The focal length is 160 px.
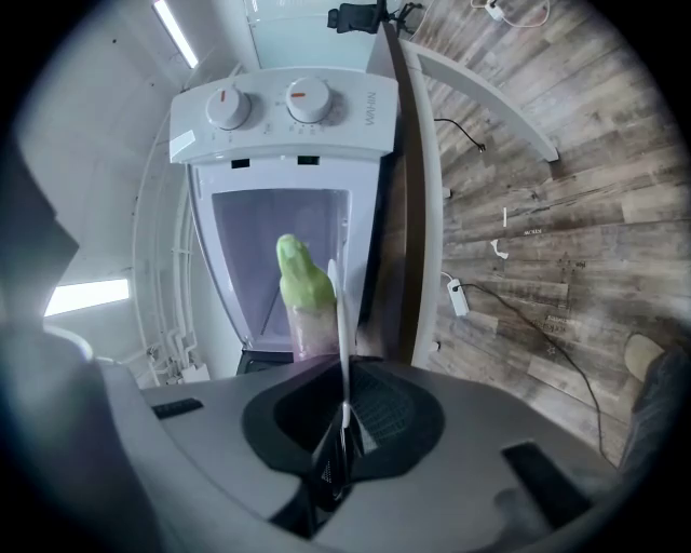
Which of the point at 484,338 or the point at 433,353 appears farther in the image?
the point at 433,353

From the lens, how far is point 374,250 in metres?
0.243

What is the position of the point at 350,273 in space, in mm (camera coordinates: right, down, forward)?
(5, 0, 234)

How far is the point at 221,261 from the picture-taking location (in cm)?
19.8

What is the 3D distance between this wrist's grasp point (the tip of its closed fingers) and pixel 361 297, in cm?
15.4

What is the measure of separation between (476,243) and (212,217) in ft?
3.546

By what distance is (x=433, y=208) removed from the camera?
6.87 inches

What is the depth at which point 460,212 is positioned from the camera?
86.5cm

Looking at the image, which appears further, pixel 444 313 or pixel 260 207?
pixel 444 313

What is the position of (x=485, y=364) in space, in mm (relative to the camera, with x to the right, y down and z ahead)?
(736, 484, 643)

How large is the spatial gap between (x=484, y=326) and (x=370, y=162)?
974 millimetres

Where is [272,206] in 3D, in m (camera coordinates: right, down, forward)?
(-0.196, -0.177, 0.391)

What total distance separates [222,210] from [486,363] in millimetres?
1159

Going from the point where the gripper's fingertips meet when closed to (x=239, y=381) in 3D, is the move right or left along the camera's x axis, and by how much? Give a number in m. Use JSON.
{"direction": "left", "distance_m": 0.043}

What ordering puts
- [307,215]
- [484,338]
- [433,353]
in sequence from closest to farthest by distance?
[307,215]
[484,338]
[433,353]

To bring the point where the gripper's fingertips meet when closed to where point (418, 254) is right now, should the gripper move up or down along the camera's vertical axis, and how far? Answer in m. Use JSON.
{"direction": "up", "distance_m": 0.073}

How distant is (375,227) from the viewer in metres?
0.225

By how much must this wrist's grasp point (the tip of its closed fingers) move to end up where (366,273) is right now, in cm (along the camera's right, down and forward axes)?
(3.7, -5.3, 13.9)

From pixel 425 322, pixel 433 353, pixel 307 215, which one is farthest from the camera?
pixel 433 353

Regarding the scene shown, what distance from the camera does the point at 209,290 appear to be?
212.1 cm

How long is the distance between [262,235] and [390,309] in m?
0.341

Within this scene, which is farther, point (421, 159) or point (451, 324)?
point (451, 324)

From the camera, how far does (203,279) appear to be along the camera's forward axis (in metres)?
2.093

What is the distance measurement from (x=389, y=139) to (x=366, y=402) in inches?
8.32

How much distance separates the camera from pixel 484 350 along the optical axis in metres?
0.670

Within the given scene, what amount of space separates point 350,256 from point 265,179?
14.2 centimetres

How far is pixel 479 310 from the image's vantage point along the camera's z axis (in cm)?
73.5
